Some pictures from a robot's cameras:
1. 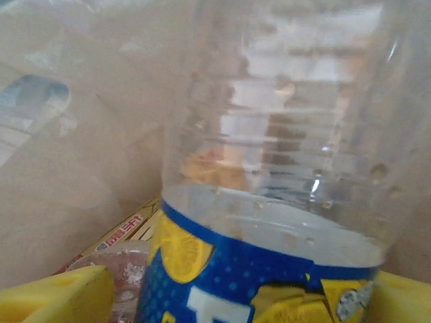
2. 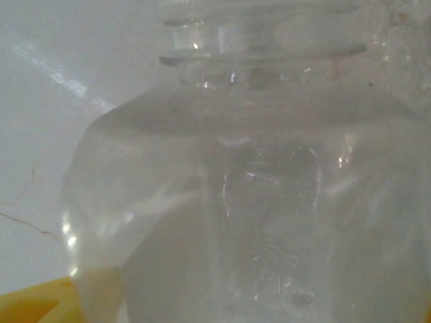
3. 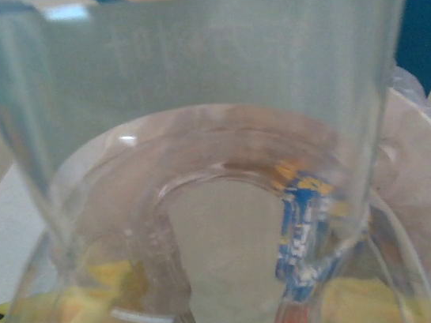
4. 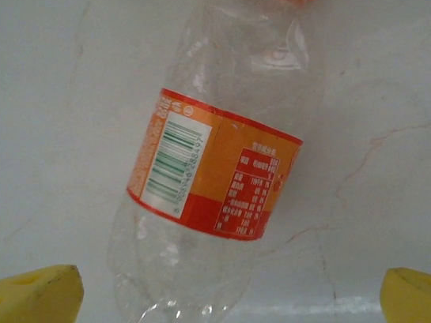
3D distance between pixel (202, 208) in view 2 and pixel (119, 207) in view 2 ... 4 centimetres
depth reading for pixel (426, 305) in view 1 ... 7 centimetres
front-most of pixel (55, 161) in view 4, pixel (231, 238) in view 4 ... pixel (231, 238) in view 4
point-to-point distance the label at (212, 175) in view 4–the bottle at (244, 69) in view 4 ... 4 centimetres
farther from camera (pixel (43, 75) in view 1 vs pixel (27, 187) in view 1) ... pixel (27, 187) in view 1
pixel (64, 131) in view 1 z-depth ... 18 centimetres
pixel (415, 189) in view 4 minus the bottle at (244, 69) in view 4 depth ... 3 centimetres
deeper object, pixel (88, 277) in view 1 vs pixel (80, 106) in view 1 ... pixel (80, 106) in view 1
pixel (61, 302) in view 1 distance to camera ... 7 centimetres
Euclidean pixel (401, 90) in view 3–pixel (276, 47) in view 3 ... 9 centimetres
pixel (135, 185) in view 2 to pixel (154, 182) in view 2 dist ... 1 centimetre
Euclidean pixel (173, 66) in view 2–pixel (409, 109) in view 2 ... 9 centimetres
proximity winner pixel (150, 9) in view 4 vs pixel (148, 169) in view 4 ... pixel (148, 169) in view 4
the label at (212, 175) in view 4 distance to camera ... 10 centimetres
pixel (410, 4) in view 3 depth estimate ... 29 centimetres
